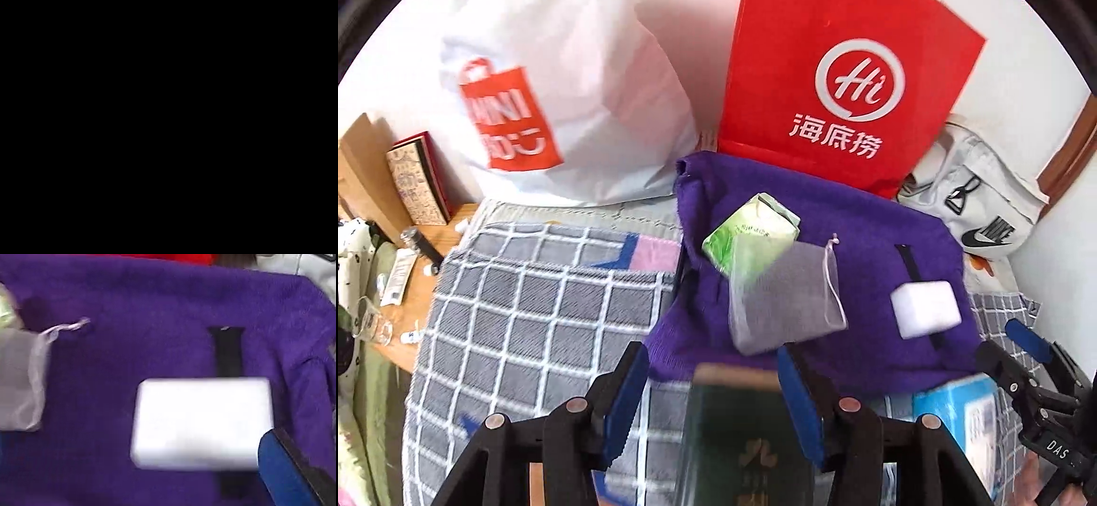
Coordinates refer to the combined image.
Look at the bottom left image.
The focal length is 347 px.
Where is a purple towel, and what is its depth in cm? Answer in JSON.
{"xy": [151, 313], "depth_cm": 28.7}
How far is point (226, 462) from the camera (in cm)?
17.9
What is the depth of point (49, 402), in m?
0.25
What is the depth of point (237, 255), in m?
0.33
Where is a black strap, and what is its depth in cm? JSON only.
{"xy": [226, 347], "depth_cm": 25.8}
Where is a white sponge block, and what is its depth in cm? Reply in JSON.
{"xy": [201, 423], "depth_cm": 19.0}
